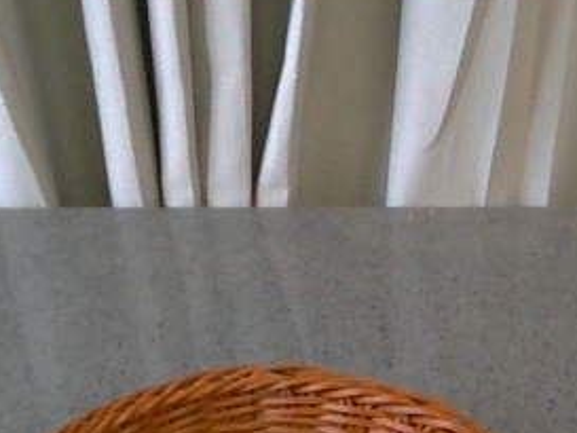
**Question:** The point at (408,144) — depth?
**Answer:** Approximately 62 centimeters

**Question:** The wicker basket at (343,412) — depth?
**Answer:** Approximately 37 centimeters

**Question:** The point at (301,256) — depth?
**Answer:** Approximately 60 centimeters

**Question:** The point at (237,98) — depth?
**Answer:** Approximately 63 centimeters

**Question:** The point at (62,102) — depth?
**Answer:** Approximately 68 centimeters

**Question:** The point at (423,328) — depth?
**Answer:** Approximately 52 centimeters

